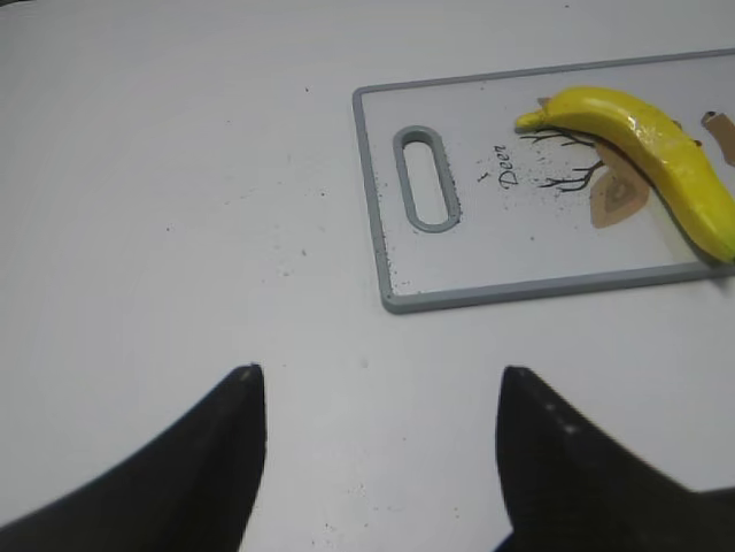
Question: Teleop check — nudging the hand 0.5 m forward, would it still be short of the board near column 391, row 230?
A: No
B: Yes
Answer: A

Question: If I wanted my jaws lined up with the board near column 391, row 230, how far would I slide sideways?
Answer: right: 0.010 m

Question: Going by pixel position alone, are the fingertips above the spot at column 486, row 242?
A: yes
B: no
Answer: B

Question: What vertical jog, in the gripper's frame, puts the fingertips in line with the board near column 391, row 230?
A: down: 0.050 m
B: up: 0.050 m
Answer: A

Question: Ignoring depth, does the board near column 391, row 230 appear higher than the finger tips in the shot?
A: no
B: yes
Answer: B

